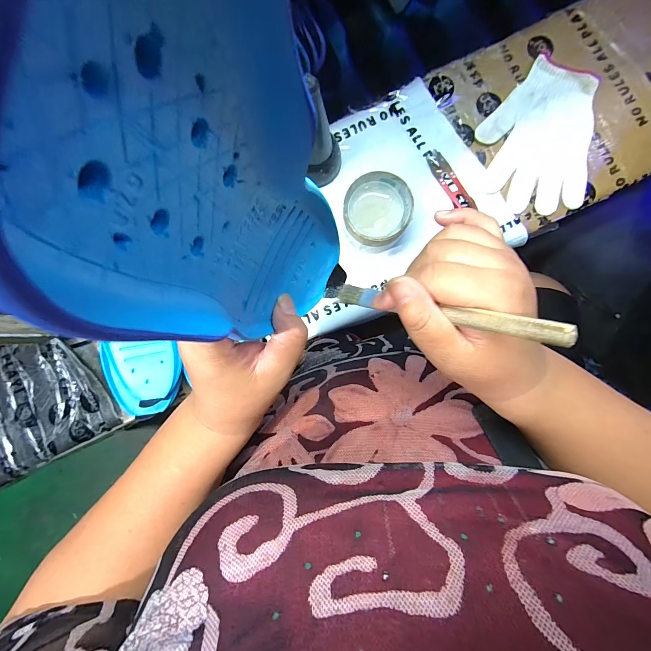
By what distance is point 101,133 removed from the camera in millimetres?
55

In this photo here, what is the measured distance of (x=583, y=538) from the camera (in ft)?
0.486

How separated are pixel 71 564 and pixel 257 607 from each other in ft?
0.637

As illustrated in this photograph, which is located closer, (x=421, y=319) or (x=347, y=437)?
(x=421, y=319)

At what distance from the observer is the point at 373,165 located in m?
0.440

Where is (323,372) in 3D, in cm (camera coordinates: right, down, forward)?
(-0.2, 4.5, 31.6)

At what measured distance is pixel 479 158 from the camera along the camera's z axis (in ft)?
1.432

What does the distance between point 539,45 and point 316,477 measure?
1.956 ft

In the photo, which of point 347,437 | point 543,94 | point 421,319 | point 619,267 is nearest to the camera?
point 421,319

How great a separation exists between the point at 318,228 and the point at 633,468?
247mm

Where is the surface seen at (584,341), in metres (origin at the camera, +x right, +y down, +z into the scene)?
(0.496, 0.030, 0.625)

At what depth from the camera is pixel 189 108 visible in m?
0.072

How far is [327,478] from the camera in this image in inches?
7.16

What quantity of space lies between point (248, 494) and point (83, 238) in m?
0.160

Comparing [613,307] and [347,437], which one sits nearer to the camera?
[347,437]

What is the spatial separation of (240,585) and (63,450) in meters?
0.439

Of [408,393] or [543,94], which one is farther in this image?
[543,94]

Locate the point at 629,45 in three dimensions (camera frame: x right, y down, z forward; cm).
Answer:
(40.0, -36.8, 43.0)

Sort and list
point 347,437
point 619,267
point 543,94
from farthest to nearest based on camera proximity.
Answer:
point 619,267, point 543,94, point 347,437

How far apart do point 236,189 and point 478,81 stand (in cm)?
49.1

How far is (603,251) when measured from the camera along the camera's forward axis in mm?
546

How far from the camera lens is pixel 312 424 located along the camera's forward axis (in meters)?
0.267

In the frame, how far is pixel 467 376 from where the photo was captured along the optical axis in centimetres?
19.5
